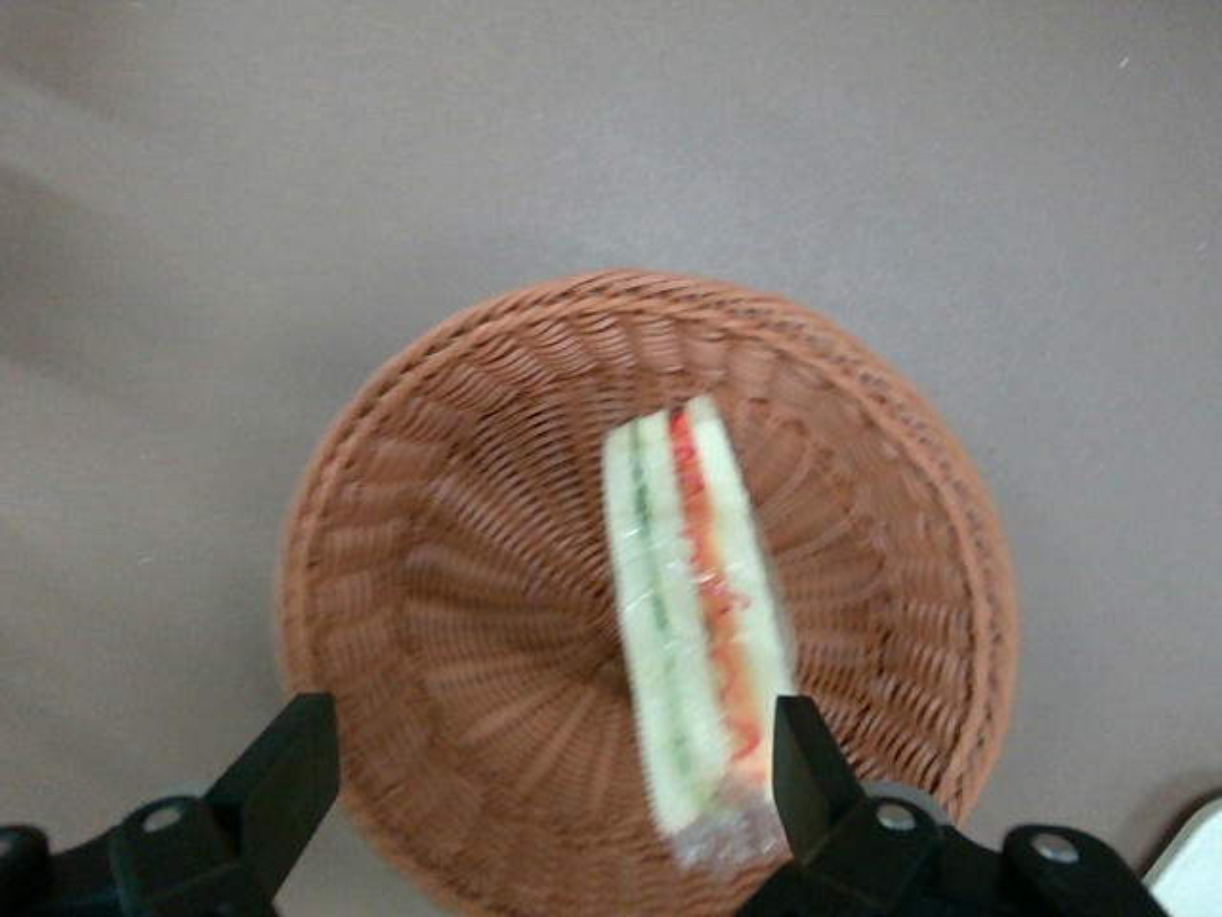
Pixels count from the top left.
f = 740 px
The estimated width of the sandwich is 54 mm.
As for the sandwich and the round reddish-brown wicker basket, the farther away is the round reddish-brown wicker basket.
The longest side of the sandwich is approximately 157 mm.
The distance of the round reddish-brown wicker basket seen at (478, 574) from the sandwich seen at (692, 612) is about 127 mm.
